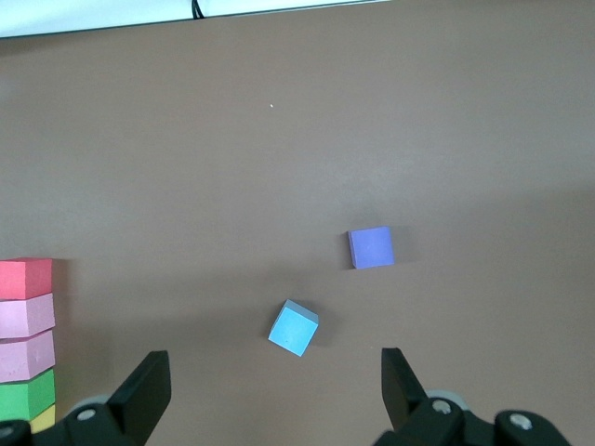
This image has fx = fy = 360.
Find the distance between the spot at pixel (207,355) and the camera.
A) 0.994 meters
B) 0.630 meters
B) 0.630 meters
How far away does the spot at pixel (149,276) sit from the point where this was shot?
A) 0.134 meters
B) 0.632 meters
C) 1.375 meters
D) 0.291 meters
B) 0.632 meters
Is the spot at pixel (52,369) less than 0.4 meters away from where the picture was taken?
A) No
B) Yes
A) No
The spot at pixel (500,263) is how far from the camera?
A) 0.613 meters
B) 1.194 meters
A) 0.613 meters
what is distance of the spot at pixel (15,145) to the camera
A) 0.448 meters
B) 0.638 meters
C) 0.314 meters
B) 0.638 meters
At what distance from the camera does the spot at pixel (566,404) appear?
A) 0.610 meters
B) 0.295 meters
A) 0.610 meters
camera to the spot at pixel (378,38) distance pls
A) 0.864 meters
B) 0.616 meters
B) 0.616 meters
